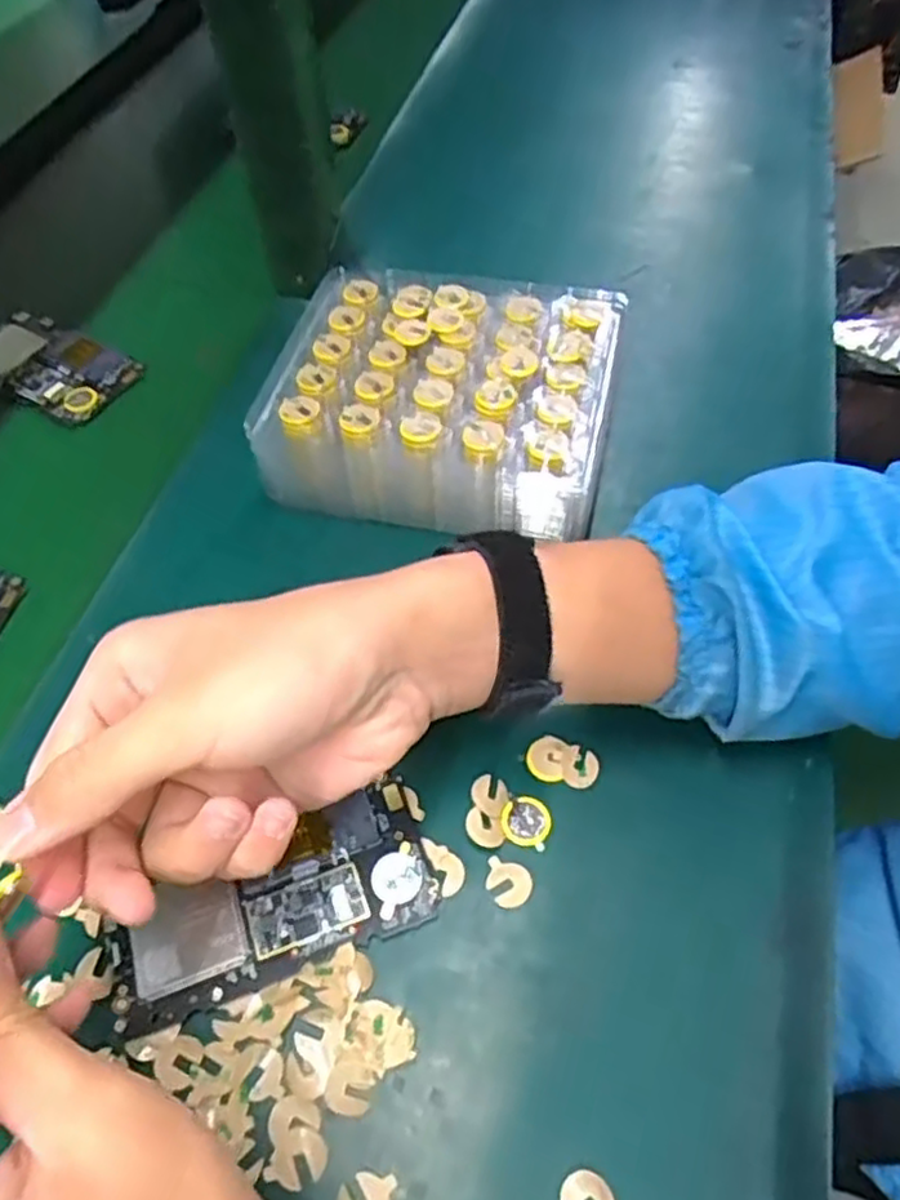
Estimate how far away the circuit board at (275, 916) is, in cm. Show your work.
Opposite edges: (113, 969), (422, 844)
True span: about 12.9 cm
Span in pixels = sqrt((422 - 113)^2 + (969 - 844)^2) = 333 px
Focal length: about 810 px
Distance = focal length * true span / span in pixels = 810 * 12.9 / 333 = 31.4 cm
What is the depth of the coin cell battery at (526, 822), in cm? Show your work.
Opposite edges: (526, 796), (526, 848)
True span: about 2.2 cm
Span in pixels = 848 - 796 = 52 px
Distance = focal length * true span / span in pixels = 810 * 2.2 / 52 = 34.3 cm
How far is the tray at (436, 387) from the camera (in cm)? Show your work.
Opposite edges: (251, 407), (609, 407)
True span: about 19.5 cm
Span in pixels = 609 - 251 = 358 px
Distance = focal length * true span / span in pixels = 810 * 19.5 / 358 = 44.1 cm
